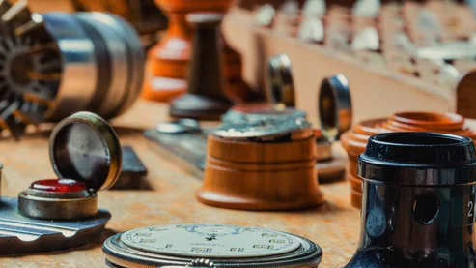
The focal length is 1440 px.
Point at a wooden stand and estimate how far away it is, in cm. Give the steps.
Pixel: (261, 175)
Opposite edges: (205, 174), (316, 176)
Size in the image = √((316 - 205)² + (176 - 174)²) = 111 px
Real size ≈ 3.2 cm
Depth = focal length · real size / size in the image = 1440 · 3.2 / 111 = 41.5 cm
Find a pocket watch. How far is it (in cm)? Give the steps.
Pixel: (210, 259)
Opposite edges: (106, 257), (321, 259)
Size in the image = √((321 - 106)² + (259 - 257)²) = 215 px
Real size ≈ 4.8 cm
Depth = focal length · real size / size in the image = 1440 · 4.8 / 215 = 32.1 cm
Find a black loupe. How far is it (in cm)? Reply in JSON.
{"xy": [418, 218], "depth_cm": 33.1}
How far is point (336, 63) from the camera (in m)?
0.561
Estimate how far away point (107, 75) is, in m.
0.553
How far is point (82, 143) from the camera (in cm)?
39.0
